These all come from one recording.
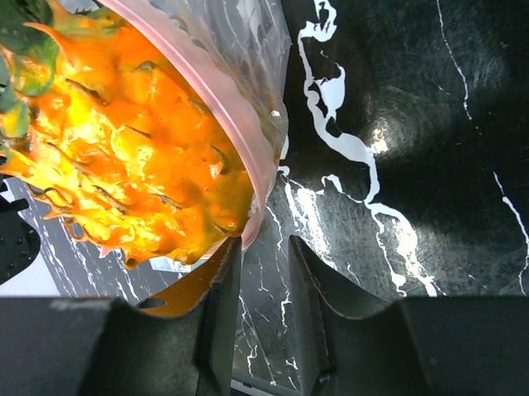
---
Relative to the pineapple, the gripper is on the right.
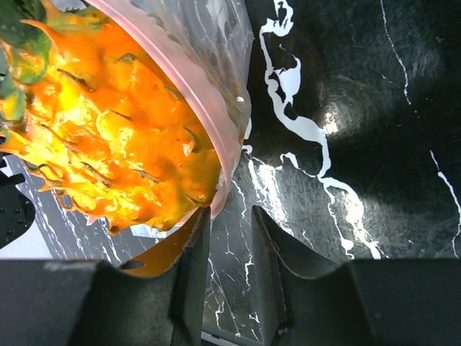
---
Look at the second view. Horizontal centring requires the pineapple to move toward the right.
